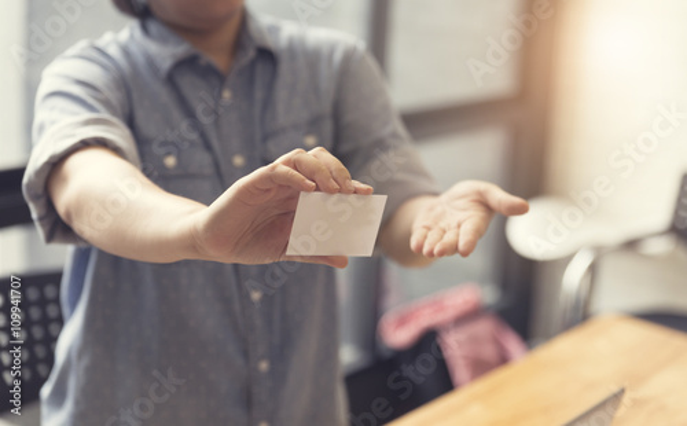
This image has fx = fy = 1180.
what is distance of the pink cloth near <455, 331> to the camera
Options: 7.8 ft | 5.3 ft
Answer: 7.8 ft
